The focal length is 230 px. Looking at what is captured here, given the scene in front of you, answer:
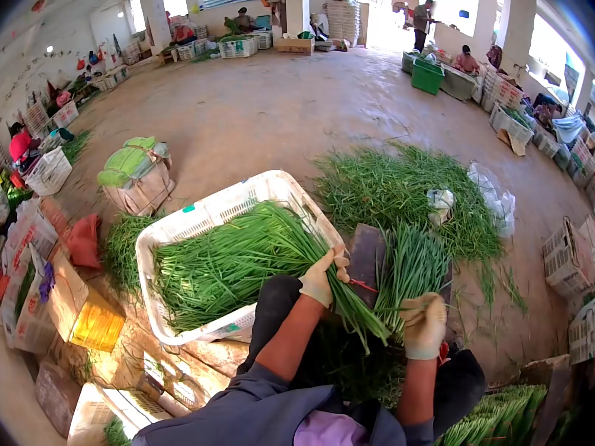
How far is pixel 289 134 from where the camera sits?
5.287 feet

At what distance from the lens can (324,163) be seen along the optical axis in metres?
1.421

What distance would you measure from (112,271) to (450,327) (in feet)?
6.092

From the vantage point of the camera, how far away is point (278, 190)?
3.193 feet

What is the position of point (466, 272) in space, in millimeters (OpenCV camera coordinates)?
(936, 271, 987)

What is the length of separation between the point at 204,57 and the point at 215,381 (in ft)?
15.507

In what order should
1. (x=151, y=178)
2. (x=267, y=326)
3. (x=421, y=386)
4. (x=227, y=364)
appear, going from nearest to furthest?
(x=421, y=386) → (x=267, y=326) → (x=227, y=364) → (x=151, y=178)

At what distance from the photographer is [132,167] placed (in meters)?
0.990

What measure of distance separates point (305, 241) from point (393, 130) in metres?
1.625

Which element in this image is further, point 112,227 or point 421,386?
point 112,227

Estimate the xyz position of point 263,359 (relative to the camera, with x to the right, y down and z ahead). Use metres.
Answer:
(-0.067, 0.285, 0.412)

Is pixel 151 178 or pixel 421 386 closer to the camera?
pixel 421 386

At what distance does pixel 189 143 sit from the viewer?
1593 mm

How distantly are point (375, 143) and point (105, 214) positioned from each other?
82.56 inches

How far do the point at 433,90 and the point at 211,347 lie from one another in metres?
3.430

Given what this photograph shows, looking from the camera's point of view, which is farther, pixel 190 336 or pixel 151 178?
pixel 151 178

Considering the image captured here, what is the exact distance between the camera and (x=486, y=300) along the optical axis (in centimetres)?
88.0

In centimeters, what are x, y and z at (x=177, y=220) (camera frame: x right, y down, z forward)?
(-46.9, -1.1, 80.3)

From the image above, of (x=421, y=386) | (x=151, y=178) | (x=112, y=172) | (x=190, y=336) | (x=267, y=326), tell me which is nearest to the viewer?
(x=421, y=386)

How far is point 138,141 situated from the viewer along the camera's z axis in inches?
40.25

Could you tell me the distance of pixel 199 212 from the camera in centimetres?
84.6

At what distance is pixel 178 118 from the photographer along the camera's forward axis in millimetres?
1840

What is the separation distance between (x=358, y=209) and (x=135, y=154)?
1285 mm
